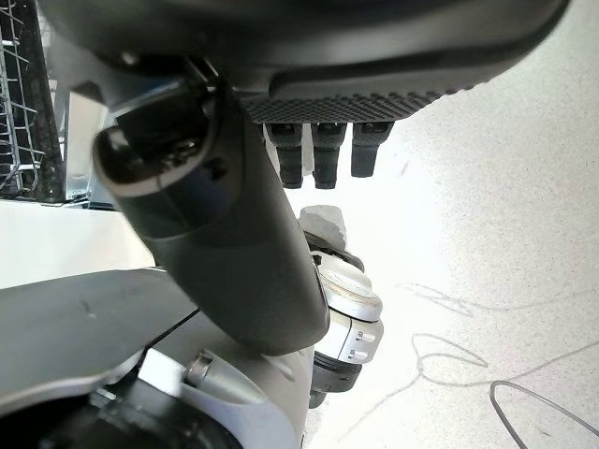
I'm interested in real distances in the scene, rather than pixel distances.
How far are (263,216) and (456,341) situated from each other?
0.792 metres

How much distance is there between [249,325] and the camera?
0.082m

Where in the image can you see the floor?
(486, 214)

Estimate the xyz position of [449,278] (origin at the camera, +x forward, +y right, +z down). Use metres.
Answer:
(0.706, 0.372, 0.110)

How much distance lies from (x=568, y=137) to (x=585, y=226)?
0.221 meters

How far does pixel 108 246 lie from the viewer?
579 millimetres

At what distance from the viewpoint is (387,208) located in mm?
737

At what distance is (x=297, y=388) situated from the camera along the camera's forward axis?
0.401ft

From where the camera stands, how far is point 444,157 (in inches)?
28.60

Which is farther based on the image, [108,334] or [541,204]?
[541,204]

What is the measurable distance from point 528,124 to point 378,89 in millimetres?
879

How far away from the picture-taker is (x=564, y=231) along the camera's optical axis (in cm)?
67.7

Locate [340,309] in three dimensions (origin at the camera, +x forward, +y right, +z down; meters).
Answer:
(0.270, 0.039, 0.072)

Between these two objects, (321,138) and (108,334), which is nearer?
(108,334)

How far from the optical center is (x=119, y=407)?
0.081 meters

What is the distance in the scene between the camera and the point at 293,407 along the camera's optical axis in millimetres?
113

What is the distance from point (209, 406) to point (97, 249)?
0.587 metres

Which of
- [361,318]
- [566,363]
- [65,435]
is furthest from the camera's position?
[566,363]
